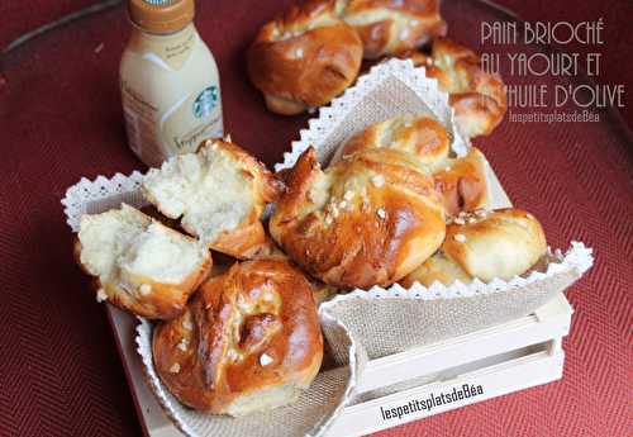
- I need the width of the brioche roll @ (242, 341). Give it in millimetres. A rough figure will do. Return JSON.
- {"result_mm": 96}
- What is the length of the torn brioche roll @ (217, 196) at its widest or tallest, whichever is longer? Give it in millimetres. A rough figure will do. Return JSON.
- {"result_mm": 84}
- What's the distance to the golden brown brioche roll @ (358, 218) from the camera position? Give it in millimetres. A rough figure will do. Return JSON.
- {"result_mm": 816}
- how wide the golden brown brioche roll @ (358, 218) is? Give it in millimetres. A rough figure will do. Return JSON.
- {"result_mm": 100}
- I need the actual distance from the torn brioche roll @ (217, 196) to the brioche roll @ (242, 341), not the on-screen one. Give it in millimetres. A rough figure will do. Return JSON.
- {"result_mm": 90}
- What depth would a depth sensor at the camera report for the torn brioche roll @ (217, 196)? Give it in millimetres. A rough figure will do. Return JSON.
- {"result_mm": 824}
